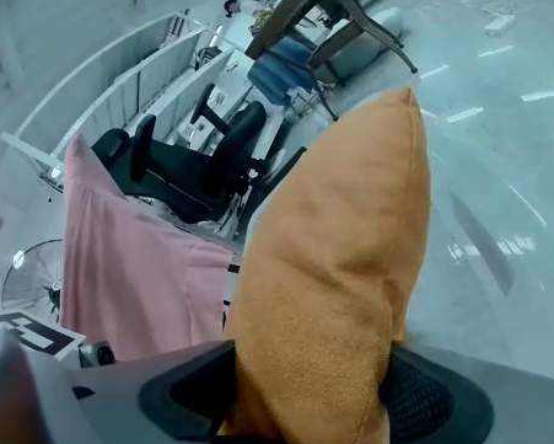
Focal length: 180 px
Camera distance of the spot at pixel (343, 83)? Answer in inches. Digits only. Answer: 52.0
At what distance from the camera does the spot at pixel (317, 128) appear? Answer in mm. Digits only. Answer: 1292
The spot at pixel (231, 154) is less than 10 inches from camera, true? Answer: No
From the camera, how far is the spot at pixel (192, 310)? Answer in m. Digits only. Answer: 0.398
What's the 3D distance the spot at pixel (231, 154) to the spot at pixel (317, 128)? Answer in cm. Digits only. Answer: 93.5
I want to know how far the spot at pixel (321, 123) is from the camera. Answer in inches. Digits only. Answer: 50.0
